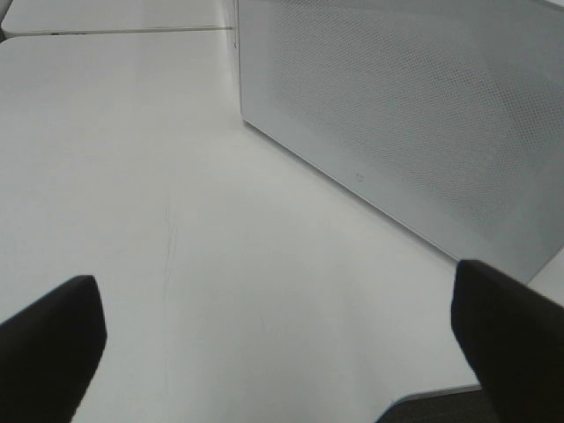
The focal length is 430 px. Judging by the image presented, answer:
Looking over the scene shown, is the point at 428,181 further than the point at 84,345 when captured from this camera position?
Yes

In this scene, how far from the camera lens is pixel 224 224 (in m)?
0.439

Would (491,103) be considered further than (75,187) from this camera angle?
No

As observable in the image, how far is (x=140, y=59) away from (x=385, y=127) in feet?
1.318

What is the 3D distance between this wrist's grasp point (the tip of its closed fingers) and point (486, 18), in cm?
22.7

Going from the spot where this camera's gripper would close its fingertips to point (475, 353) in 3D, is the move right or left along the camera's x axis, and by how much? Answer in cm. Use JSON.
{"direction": "right", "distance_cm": 5.0}

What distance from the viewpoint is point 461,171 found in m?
0.337

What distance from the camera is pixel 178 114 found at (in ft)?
1.788

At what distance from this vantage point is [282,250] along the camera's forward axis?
422mm

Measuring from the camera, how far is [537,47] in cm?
24.7

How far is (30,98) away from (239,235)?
342mm

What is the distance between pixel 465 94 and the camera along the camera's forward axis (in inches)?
11.68

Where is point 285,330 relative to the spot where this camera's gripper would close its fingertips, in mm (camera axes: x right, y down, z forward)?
(4, 85, 250)

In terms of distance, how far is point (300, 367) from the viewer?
1.154 feet

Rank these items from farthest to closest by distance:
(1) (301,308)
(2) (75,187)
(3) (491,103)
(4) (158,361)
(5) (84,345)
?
(2) (75,187), (1) (301,308), (4) (158,361), (3) (491,103), (5) (84,345)

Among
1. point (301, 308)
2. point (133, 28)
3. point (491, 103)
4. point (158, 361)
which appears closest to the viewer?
point (491, 103)

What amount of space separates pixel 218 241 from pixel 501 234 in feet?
0.814

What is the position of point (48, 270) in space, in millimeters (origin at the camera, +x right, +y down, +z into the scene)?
(-211, 71, 400)

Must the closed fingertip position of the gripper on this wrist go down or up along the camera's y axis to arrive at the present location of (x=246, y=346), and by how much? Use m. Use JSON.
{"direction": "down", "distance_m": 0.096}

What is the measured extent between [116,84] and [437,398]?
51.4 cm

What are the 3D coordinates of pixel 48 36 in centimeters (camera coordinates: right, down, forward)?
(-34.1, -23.0, 64.8)

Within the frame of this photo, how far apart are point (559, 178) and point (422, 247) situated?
16.5 cm

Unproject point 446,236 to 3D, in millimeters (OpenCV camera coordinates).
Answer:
(151, 40, 397)

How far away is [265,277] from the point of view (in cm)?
40.3

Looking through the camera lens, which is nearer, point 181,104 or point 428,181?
point 428,181

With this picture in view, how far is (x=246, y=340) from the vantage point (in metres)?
0.364

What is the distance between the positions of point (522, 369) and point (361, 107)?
11.93 inches
